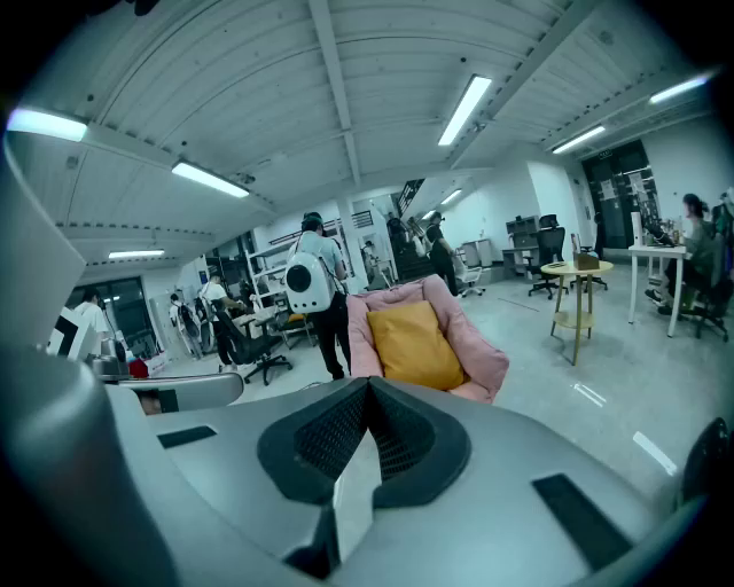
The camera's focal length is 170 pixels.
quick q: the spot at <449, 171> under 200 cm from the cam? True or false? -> False
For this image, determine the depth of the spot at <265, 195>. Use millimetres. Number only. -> 2729
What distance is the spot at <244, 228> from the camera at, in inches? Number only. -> 131.5
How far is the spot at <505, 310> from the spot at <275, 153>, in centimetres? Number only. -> 371.3
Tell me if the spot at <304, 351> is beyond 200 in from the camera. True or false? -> False
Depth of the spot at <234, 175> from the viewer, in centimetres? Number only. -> 170.7
